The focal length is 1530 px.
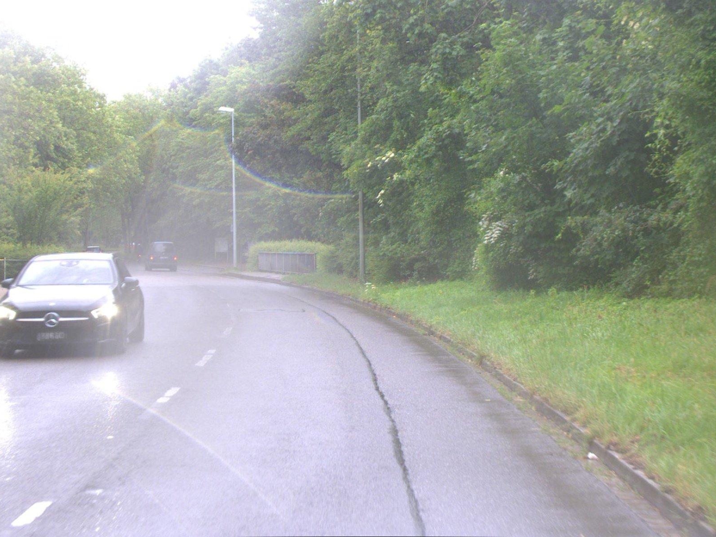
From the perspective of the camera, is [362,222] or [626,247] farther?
[362,222]

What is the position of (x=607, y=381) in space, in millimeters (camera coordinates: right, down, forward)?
(2055, 924, 12647)

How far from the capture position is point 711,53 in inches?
822

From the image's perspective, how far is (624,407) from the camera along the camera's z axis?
11.5 meters

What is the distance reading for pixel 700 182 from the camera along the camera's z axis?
826 inches

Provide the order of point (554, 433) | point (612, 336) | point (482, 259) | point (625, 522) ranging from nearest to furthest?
point (625, 522) → point (554, 433) → point (612, 336) → point (482, 259)

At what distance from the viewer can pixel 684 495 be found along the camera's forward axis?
8640 millimetres

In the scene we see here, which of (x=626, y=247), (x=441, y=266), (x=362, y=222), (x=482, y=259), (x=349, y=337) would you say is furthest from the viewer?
(x=362, y=222)

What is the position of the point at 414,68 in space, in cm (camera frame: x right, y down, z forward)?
(162, -571, 4408)

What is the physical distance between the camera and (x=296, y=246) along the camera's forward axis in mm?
78527

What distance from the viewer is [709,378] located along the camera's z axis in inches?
527

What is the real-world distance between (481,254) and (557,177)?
31.3 ft

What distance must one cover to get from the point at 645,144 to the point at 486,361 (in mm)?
6933

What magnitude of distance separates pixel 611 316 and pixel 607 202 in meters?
8.06

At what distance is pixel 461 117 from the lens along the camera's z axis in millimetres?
38562

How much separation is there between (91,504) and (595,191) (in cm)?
1938

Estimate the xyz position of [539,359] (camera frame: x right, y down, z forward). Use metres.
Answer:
(1.87, 0.94, 15.85)

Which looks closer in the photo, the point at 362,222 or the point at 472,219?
the point at 472,219

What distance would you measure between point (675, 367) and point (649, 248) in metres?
14.2

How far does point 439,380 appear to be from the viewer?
55.0 feet

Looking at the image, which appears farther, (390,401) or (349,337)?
(349,337)

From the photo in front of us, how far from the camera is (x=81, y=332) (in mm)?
21385

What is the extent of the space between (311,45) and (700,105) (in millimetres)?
30481
